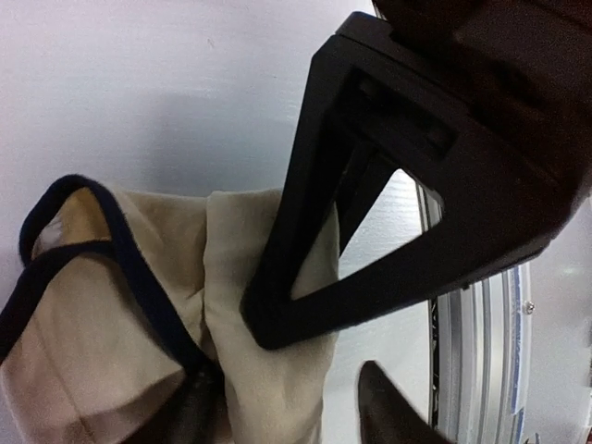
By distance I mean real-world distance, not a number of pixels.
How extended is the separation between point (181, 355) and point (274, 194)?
57 millimetres

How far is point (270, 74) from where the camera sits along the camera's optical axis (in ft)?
0.43

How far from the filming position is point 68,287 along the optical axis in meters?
0.07

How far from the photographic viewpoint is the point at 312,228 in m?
0.08

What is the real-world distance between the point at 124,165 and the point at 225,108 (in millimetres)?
45

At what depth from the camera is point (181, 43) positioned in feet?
0.37

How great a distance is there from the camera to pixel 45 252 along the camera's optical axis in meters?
0.07

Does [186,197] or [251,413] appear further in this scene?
[186,197]

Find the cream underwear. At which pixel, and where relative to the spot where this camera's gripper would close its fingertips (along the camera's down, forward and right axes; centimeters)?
(121, 315), offset (-2.4, -1.3, -4.8)

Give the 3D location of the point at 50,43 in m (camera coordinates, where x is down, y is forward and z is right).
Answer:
(-0.069, 0.088, -0.095)

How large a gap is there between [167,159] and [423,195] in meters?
0.13

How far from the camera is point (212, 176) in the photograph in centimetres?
11.2

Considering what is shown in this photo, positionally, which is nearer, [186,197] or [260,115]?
[186,197]

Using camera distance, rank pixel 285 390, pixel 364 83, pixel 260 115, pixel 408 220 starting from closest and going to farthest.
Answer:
1. pixel 364 83
2. pixel 285 390
3. pixel 260 115
4. pixel 408 220

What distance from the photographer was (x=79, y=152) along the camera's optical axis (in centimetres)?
9.1

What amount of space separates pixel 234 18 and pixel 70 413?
0.562ft

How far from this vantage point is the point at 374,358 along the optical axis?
13.2cm

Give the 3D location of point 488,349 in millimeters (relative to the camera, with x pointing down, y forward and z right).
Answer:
(83, 158, 126)
